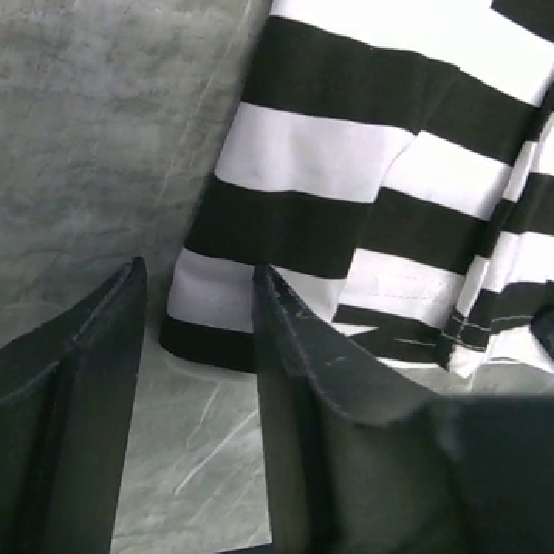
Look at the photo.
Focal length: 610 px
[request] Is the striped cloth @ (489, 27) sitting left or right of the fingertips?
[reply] right
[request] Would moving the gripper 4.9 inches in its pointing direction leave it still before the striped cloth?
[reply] no
